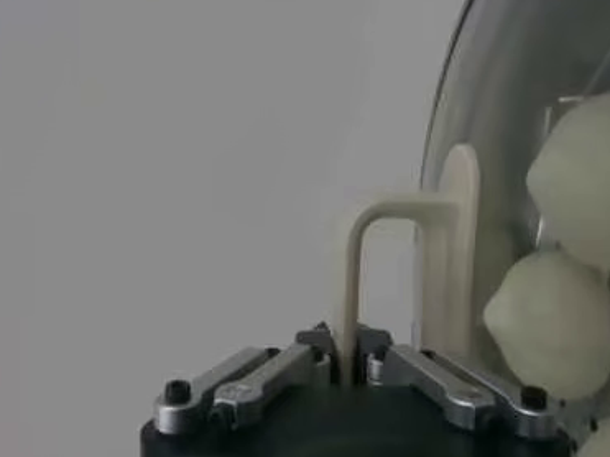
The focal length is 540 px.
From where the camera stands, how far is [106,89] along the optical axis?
0.462 meters

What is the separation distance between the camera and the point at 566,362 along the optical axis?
0.844 ft

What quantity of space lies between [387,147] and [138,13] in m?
0.242

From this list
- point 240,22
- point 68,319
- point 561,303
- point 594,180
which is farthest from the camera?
point 68,319

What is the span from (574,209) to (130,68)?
37.3cm

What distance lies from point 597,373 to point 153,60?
0.398 metres

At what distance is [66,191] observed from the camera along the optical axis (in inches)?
18.77

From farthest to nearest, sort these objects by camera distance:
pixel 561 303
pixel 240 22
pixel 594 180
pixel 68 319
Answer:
1. pixel 68 319
2. pixel 240 22
3. pixel 561 303
4. pixel 594 180

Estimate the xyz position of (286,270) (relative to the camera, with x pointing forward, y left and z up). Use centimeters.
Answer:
(50.3, 1.6, -3.8)

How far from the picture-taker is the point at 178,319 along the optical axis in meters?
0.507

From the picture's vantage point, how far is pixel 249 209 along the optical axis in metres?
0.488

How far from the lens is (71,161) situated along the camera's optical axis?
18.59 inches

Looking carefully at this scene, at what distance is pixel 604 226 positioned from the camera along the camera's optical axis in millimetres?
208

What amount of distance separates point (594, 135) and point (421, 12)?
0.942 feet

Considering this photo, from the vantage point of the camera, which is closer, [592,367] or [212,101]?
[592,367]

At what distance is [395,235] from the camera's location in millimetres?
503

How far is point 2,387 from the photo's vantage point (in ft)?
1.664

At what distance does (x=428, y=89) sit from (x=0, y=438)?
50.6 centimetres

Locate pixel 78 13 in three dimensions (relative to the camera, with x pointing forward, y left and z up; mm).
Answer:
(450, 191, 181)

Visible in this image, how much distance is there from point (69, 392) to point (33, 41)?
12.34 inches

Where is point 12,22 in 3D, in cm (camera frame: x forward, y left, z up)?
(44.9, 24.6, 17.3)

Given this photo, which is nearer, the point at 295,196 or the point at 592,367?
the point at 592,367

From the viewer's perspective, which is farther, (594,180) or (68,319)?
(68,319)
